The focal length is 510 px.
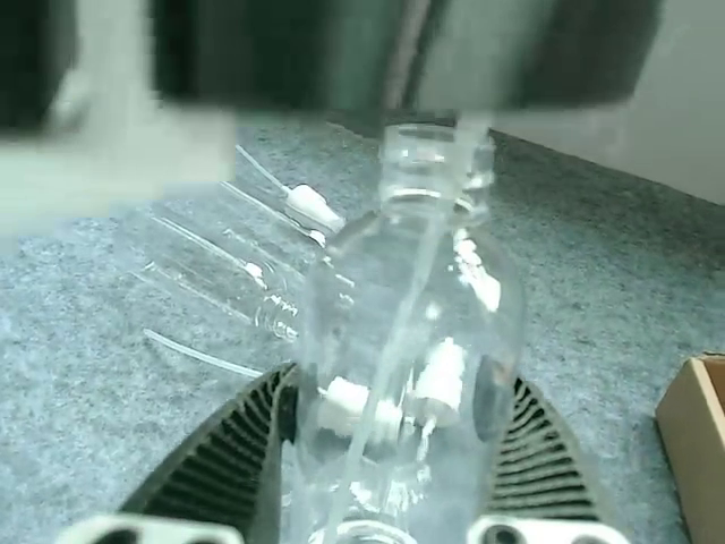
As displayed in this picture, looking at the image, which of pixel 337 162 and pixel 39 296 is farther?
pixel 337 162

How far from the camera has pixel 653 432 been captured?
0.780 feet

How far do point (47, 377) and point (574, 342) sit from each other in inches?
10.41

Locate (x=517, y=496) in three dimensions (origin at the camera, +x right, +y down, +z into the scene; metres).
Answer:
(0.024, 0.039, 0.088)

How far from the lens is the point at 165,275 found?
29.7cm

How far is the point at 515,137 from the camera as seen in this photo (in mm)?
462

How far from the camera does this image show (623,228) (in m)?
0.36

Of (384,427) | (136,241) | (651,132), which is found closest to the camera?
(384,427)

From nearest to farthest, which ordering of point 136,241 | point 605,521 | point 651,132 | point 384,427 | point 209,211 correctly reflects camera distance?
point 605,521 → point 384,427 → point 136,241 → point 209,211 → point 651,132

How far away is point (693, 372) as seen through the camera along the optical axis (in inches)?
8.44

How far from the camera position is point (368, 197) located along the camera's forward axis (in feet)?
1.23

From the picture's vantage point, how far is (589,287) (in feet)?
1.03

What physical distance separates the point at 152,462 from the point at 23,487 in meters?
0.05

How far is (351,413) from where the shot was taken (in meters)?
0.10

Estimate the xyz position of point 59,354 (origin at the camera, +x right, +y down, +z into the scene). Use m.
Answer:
(-0.154, 0.040, 0.250)

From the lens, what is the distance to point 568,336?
281 mm

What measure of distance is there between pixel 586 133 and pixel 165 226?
0.34 m

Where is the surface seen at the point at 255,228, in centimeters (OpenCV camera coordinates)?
(-7.9, -2.9, 33.7)

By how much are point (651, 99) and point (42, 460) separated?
44.1 centimetres

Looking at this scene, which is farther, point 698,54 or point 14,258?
point 698,54

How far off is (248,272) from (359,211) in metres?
0.10

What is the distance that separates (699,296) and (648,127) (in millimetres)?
154
